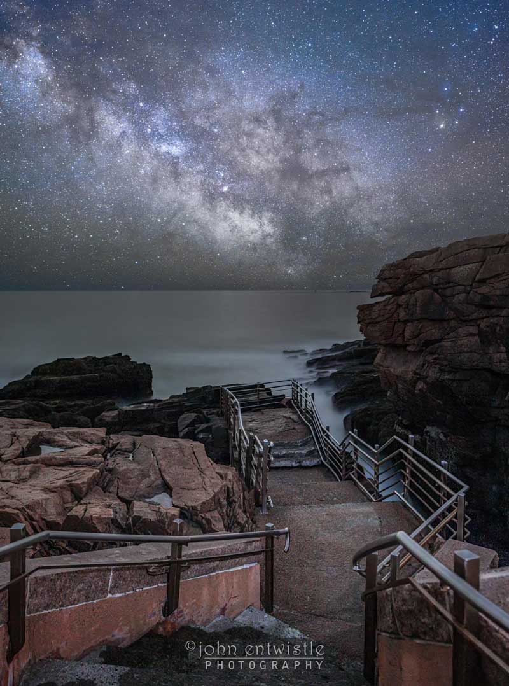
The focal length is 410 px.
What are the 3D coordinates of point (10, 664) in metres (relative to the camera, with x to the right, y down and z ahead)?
(-1.39, 1.83, 2.36)

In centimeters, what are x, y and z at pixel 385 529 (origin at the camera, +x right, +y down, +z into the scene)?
(206, 293, 653)

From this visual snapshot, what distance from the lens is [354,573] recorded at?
5477mm

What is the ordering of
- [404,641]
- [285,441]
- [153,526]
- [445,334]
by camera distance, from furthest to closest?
[445,334] > [285,441] > [153,526] > [404,641]

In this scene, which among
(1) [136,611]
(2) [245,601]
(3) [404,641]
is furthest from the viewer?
(2) [245,601]

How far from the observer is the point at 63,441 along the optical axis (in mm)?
7578

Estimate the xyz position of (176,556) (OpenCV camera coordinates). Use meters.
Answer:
(-0.63, 1.73, 3.35)

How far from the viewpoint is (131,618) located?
3.07 meters

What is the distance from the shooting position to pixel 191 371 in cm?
4762

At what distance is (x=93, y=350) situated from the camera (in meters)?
61.5

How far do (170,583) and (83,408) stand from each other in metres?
18.9

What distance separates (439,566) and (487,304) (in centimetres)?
1499

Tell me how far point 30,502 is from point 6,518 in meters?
0.36

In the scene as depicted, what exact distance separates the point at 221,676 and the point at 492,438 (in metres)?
15.4

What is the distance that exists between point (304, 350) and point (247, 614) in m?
59.8

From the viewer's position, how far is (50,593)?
271cm

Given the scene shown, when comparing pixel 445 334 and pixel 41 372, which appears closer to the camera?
pixel 445 334

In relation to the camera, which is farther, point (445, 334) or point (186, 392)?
point (186, 392)

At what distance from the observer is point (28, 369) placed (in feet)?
155

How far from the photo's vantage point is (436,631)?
2125 mm

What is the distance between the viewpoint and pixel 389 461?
21250 millimetres

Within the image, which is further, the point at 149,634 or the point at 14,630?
the point at 149,634

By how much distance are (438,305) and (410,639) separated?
51.5ft
